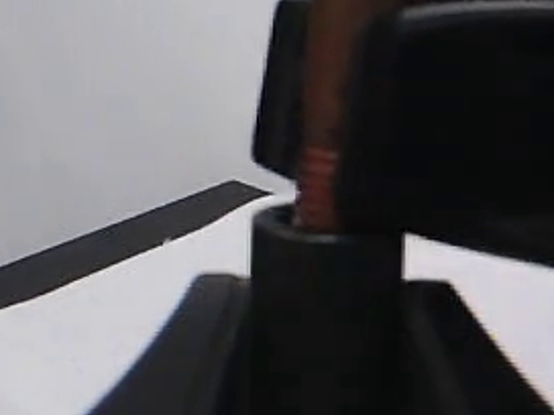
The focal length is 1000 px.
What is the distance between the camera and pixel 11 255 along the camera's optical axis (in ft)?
3.898

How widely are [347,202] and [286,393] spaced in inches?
0.86

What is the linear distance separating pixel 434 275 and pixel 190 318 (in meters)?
0.700

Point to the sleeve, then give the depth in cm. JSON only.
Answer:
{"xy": [320, 334], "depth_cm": 10.8}

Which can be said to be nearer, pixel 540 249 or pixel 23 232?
pixel 540 249

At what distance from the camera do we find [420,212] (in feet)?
0.348

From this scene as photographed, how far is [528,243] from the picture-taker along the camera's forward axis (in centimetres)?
11.3

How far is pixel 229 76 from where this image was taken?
93.9cm

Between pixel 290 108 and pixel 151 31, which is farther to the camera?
pixel 151 31

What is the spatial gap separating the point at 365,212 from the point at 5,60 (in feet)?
3.482

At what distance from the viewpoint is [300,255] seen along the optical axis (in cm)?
10.7

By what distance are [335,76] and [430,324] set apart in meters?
0.027

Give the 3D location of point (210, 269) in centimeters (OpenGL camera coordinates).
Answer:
(-5.0, -4.6, -76.8)

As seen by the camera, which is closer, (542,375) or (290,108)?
(290,108)

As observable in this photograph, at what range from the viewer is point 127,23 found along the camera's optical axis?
0.991 metres

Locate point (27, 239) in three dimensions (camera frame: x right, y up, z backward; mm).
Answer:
(-283, -34, -1165)

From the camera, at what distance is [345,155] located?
0.105 m

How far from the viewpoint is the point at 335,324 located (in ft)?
0.354
